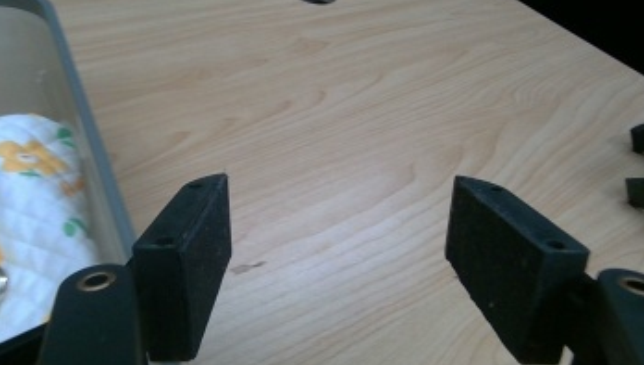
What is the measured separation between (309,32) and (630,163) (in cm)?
29.9

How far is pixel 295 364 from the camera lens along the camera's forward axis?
0.195 m

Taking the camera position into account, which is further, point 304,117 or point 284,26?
point 284,26

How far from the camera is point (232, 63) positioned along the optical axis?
0.337 meters

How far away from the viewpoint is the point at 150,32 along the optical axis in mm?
348

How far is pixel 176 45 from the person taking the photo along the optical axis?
342mm

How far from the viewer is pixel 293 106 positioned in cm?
31.5

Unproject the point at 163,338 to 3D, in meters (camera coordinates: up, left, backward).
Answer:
(-0.029, 0.029, -0.072)

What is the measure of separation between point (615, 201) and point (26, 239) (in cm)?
37.7

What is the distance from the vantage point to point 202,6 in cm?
38.9

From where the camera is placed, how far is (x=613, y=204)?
12.03 inches

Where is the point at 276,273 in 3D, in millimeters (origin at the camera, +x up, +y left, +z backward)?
(-51, 26, -224)

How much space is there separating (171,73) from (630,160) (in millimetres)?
384

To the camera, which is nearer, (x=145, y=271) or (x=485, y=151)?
(x=145, y=271)

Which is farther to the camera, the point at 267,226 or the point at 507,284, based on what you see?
the point at 267,226

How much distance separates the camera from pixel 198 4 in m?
0.389

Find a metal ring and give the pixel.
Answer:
(2, 284)

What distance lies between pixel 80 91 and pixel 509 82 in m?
0.365
